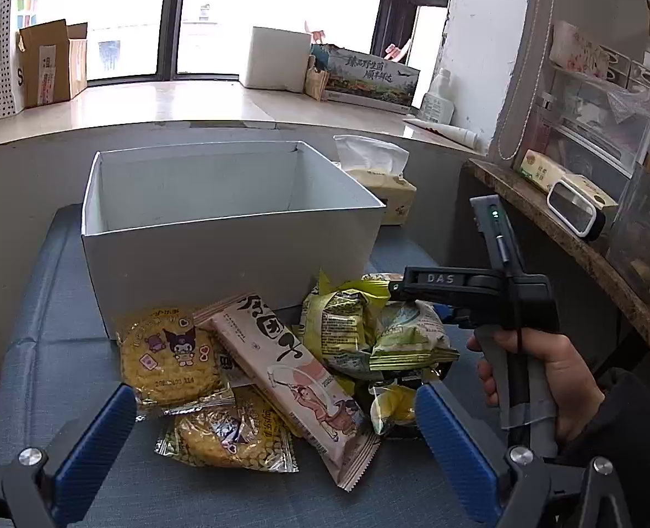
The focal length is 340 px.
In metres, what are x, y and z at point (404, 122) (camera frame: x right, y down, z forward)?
(0.216, -0.369, 0.818)

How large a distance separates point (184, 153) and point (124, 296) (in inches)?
8.90

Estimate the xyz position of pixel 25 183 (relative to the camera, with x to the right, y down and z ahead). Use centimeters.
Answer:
(-47.1, -14.3, 37.4)

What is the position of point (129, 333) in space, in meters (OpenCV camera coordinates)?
(-0.150, 0.053, 0.227)

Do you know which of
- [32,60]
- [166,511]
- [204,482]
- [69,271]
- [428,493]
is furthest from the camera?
[32,60]

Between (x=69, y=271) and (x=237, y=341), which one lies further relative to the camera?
(x=69, y=271)

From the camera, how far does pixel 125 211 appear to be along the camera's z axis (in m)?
0.394

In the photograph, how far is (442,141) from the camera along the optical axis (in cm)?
73.5

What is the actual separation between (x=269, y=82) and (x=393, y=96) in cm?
35.6

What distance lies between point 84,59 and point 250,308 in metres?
0.914

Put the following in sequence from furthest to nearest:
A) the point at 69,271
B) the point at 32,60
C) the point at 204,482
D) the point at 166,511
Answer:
the point at 32,60, the point at 69,271, the point at 204,482, the point at 166,511

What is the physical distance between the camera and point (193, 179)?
0.420 meters

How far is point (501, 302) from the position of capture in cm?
22.5

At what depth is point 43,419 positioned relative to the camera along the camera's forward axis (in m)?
0.183

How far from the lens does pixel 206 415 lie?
0.722ft

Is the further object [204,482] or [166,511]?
[204,482]

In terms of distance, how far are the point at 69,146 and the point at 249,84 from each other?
1.756 ft

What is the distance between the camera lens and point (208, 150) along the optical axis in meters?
0.411

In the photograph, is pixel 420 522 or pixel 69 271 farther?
pixel 69 271

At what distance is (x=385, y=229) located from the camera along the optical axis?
56.5 centimetres

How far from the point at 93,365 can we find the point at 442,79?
0.980m

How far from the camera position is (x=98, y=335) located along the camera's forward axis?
269 mm

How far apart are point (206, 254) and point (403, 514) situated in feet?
0.881
